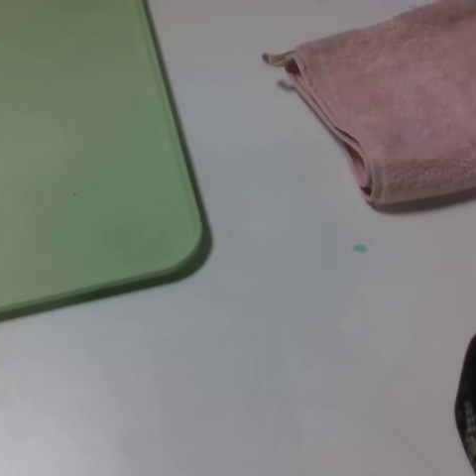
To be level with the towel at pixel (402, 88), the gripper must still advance 0.352 m.
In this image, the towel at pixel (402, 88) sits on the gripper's right.
